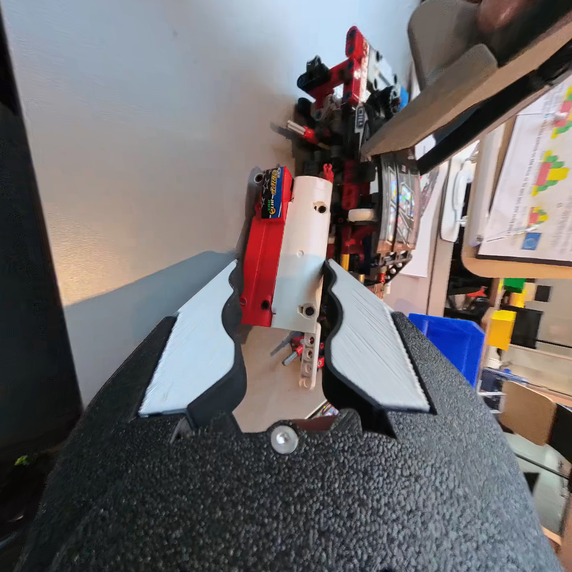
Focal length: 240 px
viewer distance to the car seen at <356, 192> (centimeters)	16.1
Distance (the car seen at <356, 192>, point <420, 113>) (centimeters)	5.0
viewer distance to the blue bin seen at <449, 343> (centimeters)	55.2
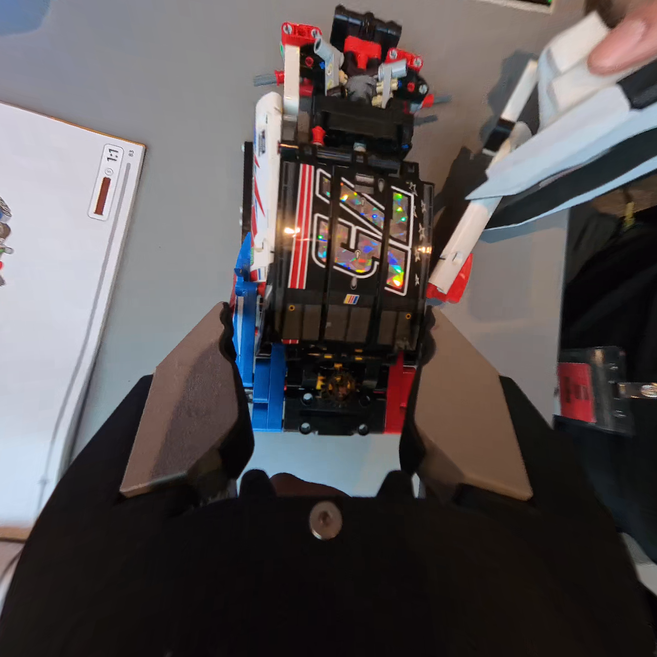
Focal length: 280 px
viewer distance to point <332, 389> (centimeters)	15.0
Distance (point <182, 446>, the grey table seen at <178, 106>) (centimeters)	21.4
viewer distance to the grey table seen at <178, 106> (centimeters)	17.8
